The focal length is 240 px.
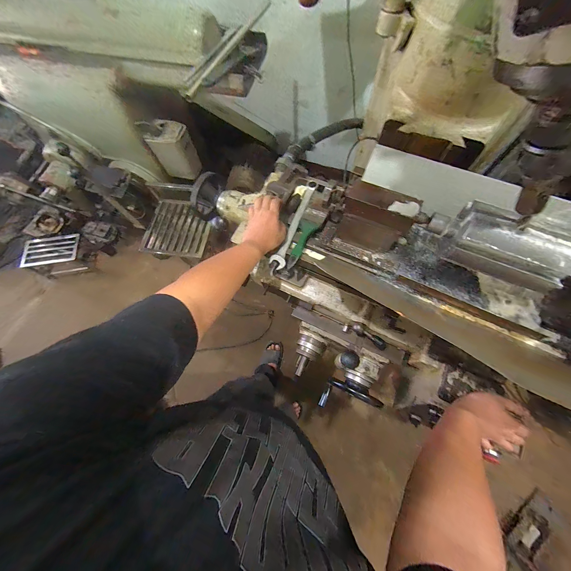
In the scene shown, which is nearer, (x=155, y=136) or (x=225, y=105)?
(x=155, y=136)

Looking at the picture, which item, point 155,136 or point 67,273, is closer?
point 155,136

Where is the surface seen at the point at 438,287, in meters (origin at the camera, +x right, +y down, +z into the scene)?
(0.337, 0.004, 0.531)

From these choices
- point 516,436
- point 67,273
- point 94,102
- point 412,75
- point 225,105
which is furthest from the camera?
point 67,273

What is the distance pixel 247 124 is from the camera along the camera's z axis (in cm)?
170.3

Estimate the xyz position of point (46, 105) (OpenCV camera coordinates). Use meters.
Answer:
(-0.961, -0.724, 0.967)

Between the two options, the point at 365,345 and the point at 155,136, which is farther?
the point at 155,136

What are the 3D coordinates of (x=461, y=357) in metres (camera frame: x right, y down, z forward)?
(0.424, 0.174, 0.578)

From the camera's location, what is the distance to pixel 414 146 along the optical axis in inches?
29.23

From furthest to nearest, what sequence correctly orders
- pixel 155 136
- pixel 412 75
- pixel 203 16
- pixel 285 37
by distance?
pixel 285 37 > pixel 155 136 > pixel 203 16 > pixel 412 75

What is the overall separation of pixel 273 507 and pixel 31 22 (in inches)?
66.96

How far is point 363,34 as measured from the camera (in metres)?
1.166

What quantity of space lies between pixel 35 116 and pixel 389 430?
2236mm

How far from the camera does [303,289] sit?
0.674 meters

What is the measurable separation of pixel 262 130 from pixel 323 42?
2.162 feet

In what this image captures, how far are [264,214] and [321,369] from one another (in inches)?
47.78

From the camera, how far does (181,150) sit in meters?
1.135

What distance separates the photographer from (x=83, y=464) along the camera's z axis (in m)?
0.156

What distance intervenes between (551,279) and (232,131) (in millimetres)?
1925

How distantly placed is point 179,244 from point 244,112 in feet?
3.529

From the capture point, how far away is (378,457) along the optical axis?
4.409 ft

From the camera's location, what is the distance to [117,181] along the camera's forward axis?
1141 mm

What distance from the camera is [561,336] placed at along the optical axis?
52.2 centimetres
